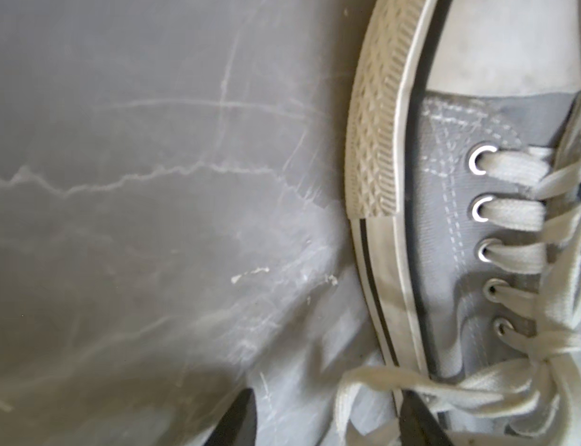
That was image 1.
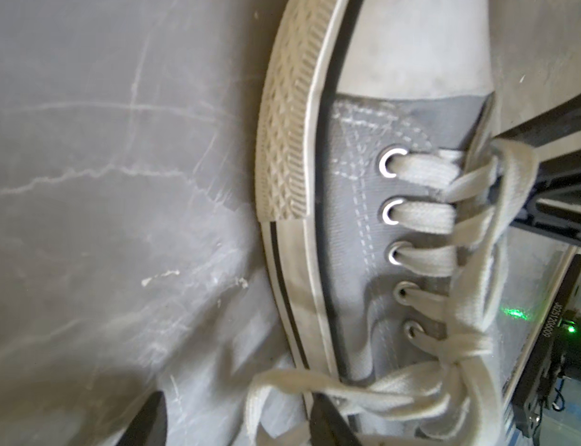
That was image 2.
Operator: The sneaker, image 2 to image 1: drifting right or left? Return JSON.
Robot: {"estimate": "right"}
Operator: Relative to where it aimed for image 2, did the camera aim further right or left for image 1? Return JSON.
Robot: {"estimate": "left"}
